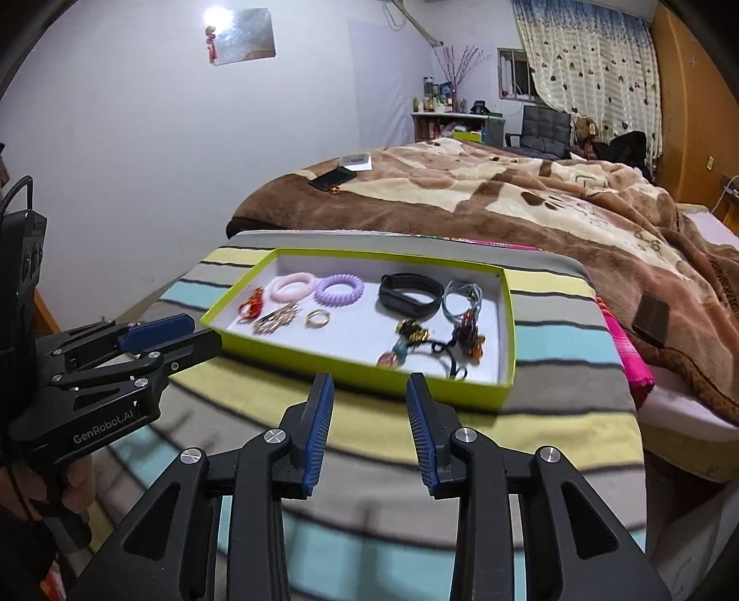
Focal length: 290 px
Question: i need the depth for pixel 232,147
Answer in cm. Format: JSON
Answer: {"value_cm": 123.3}

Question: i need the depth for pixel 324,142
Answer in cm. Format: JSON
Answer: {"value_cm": 164.6}

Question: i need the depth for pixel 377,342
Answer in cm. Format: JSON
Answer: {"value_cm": 24.9}

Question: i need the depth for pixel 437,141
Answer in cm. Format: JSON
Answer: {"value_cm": 133.9}

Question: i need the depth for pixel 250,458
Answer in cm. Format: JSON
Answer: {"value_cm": 6.7}

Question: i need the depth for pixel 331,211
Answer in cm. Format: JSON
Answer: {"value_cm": 68.2}

